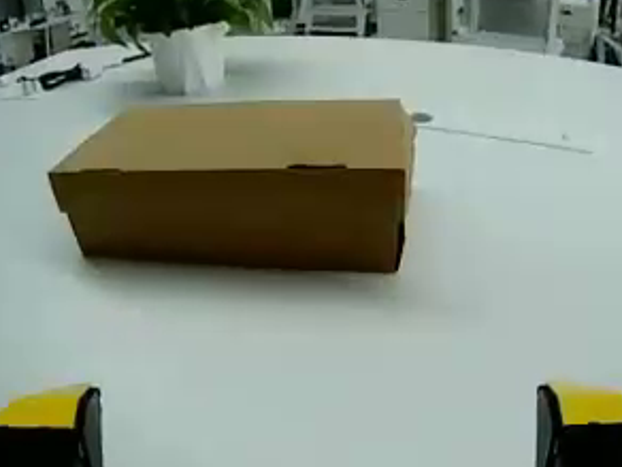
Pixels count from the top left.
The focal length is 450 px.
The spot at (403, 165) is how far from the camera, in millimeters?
roughly 296 mm

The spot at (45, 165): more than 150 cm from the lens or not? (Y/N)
N

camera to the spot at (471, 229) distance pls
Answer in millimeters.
roughly 388 mm

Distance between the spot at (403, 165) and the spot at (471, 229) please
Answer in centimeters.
roughly 13 cm

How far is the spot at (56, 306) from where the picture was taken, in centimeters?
roughly 34 cm

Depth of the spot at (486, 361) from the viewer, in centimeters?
roughly 27 cm

